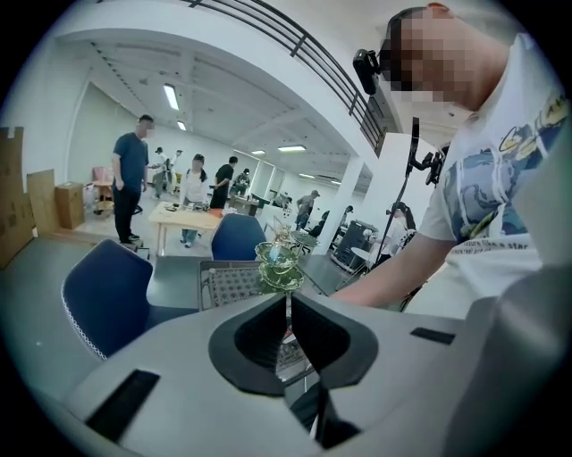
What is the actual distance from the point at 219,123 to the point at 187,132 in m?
1.99

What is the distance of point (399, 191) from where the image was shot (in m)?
2.63

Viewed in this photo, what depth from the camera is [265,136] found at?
3871 millimetres

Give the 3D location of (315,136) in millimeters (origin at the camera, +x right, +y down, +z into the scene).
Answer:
(661, -2196, 2863)

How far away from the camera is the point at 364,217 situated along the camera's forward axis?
328.8 cm

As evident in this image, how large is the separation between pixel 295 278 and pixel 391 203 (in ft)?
10.79

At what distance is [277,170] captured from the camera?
5.44 meters

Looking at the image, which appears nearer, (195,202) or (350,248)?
(195,202)

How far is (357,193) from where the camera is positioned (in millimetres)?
4860

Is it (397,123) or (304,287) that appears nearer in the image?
(304,287)

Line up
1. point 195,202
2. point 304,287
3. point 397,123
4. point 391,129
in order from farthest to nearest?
point 391,129 → point 397,123 → point 195,202 → point 304,287

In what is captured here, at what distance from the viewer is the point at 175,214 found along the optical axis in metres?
1.42

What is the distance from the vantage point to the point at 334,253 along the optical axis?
3020 mm

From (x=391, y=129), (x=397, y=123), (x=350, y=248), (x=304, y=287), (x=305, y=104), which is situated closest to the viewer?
(x=304, y=287)

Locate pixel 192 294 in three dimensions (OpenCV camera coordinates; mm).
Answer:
(-914, 657, 1066)

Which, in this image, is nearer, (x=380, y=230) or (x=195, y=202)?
(x=195, y=202)

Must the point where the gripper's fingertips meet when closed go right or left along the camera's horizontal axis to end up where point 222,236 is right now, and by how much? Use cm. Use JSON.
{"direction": "left", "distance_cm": 48.1}

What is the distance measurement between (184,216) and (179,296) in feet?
3.23

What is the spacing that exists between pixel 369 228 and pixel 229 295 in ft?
9.43

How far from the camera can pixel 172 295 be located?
0.94 m

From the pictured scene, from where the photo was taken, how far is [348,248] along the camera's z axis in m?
2.82

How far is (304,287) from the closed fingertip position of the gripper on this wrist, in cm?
69.1

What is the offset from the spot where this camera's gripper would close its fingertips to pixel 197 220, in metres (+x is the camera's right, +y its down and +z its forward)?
(-1.158, -0.143, 1.423)

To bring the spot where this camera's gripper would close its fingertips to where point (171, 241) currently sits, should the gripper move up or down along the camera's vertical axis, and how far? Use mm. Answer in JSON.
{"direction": "down", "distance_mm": 206}

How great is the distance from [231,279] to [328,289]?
5.814 feet

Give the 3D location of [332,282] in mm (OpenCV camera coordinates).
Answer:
(787, 966, 2186)

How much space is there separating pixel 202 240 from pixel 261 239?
1.98 meters
